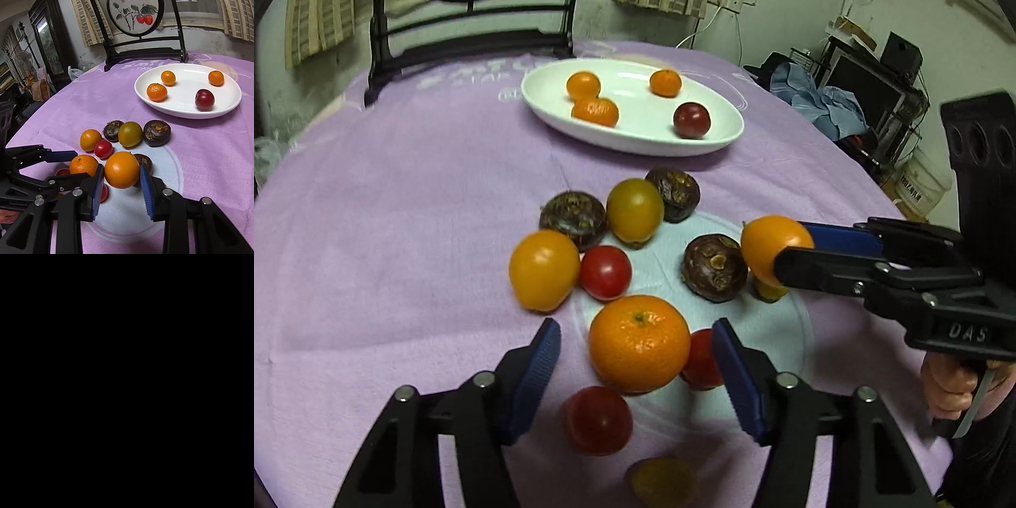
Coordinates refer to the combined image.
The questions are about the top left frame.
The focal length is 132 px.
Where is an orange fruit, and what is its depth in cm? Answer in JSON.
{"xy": [122, 170], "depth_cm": 11.2}
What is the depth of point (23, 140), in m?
0.324
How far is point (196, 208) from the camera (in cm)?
6.4
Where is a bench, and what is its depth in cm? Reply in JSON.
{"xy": [221, 166], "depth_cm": 13.7}
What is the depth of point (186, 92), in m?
0.262
